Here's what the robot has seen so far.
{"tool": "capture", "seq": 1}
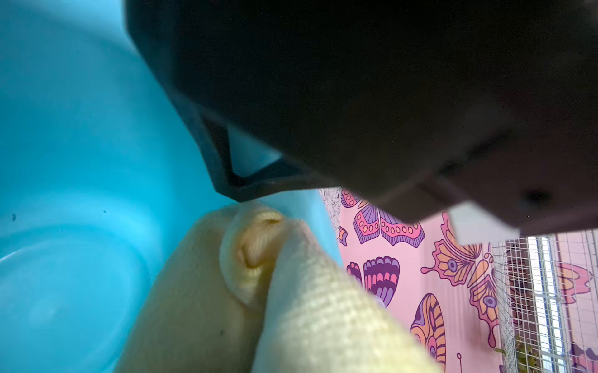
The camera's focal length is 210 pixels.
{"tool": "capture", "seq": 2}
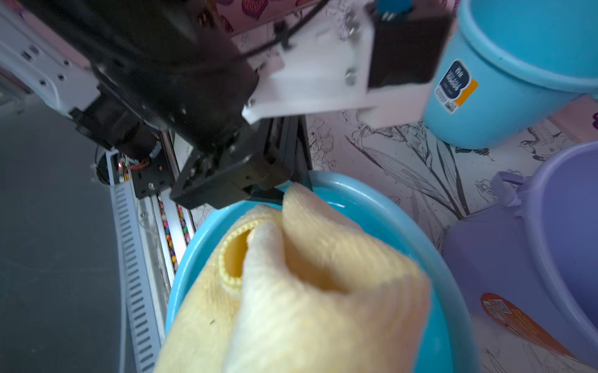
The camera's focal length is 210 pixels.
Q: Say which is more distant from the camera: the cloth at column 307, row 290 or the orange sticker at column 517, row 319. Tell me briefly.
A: The orange sticker is deeper.
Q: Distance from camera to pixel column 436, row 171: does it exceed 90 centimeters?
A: No
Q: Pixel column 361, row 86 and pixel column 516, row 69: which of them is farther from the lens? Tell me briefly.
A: Pixel column 516, row 69 is deeper.
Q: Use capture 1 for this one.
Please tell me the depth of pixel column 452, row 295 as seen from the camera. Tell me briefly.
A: Approximately 47.3 centimeters.
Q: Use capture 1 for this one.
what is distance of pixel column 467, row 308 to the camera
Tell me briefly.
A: Roughly 45.6 centimeters.
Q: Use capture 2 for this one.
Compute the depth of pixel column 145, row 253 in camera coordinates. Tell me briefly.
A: Roughly 36.5 centimeters.
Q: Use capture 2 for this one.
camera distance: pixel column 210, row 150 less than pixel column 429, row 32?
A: No
